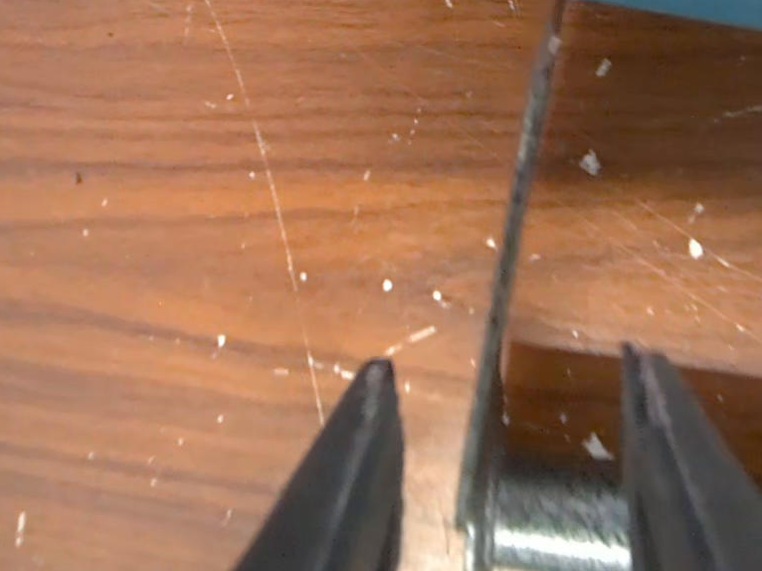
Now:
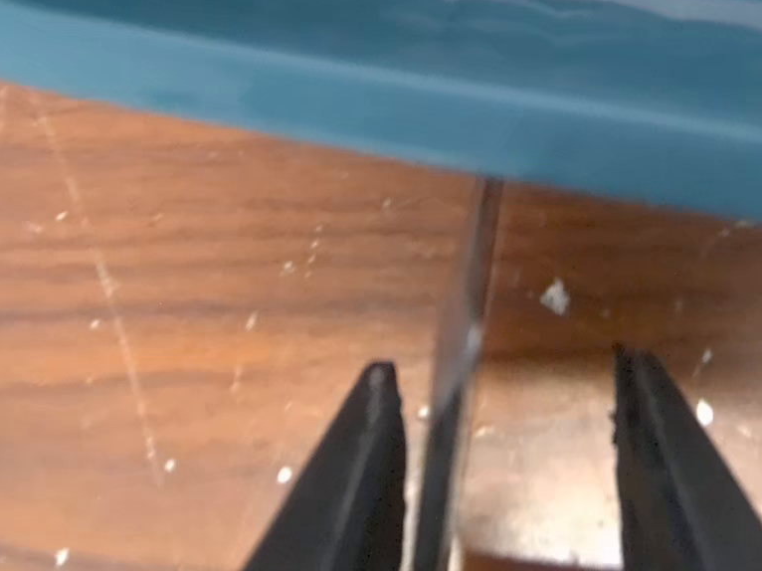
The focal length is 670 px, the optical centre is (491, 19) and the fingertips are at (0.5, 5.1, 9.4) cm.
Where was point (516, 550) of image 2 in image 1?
[553, 342]
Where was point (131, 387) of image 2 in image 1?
[277, 220]
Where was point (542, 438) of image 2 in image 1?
[575, 263]
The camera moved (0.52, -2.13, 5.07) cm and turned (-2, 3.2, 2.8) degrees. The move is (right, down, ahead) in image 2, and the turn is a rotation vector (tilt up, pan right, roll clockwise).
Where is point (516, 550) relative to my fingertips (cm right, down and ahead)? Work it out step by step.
Same point in image 1: (553, 342)
Lens distortion: small
Without the rotation = (553, 342) rotated by (2, -3.2, -2.8) degrees = (530, 310)
Disparity in y = 310 − 550 = -240 px
Pixels from centre = 310 − 19 = 291 px
Depth = (focal length × move down − pixels from centre × move ahead) / disparity = (670 × (-2.13) − 291 × 5.07) / (-240) = (-1427.1 − 1475.37) / (-240) = -2902.47 / (-240) = 12.1 cm
Right of the camera ≈ 0.4 cm
Down from the camera ≈ 9.0 cm
Offset = (right, down, depth) − fingertips = (0.4, 9.0, 12.1) − (0.5, 5.1, 9.4) = (-0.1, 3.9, 2.7) cm
Between the fingers? no
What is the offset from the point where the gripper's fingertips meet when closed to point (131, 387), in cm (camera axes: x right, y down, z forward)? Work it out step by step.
Same point in image 1: (277, 220)
Lens distortion: small
Without the rotation = (277, 220) rotated by (2, -3.2, -2.8) degrees = (247, 210)
Disparity in y = 210 − 387 = -177 px
Pixels from centre = 210 − 19 = 191 px
Depth = (focal length × move down − pixels from centre × move ahead) / disparity = (670 × (-2.13) − 191 × 5.07) / (-177) = (-1427.1 − 968.37) / (-177) = -2395.47 / (-177) = 13.5 cm
Right of the camera ≈ -7.3 cm
Down from the camera ≈ 6.9 cm
Offset = (right, down, depth) − fingertips = (-7.3, 6.9, 13.5) − (0.5, 5.1, 9.4) = (-7.8, 1.8, 4.1) cm
Between the fingers? no
